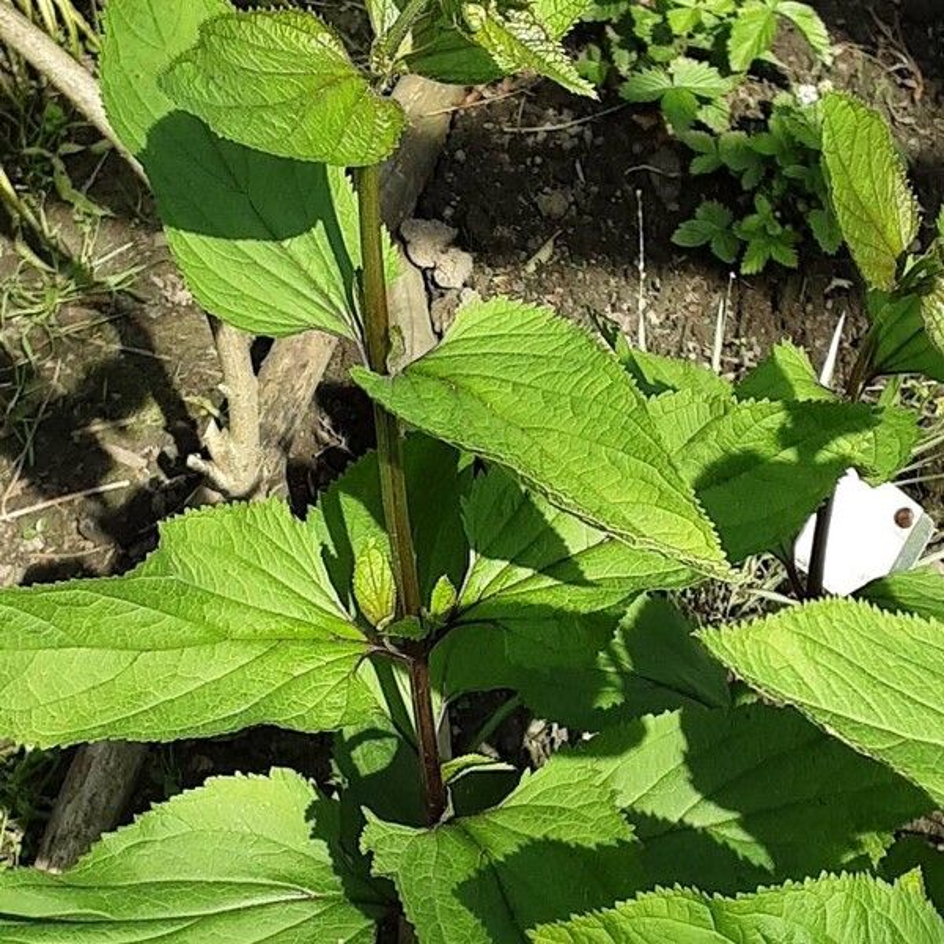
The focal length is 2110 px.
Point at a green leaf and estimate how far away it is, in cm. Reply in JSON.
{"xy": [748, 796], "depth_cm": 83.1}
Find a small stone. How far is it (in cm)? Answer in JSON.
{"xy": [427, 241], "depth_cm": 119.5}
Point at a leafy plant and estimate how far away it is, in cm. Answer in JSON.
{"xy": [768, 189], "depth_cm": 122.3}
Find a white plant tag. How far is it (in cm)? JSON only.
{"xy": [866, 535], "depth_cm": 104.1}
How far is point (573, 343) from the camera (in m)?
0.704
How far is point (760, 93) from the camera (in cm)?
127.5
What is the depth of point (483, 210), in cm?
121.2
